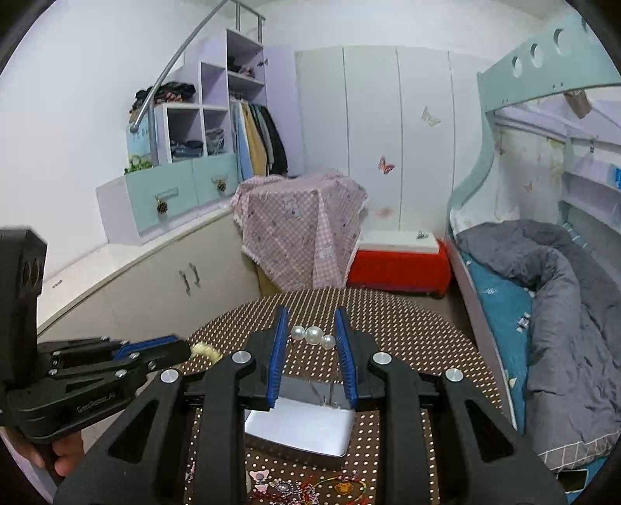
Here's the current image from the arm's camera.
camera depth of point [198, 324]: 0.98 m
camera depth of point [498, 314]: 0.73 m
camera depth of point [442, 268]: 1.39 m
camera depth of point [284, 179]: 1.48 m
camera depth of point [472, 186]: 1.39 m
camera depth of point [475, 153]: 1.30 m
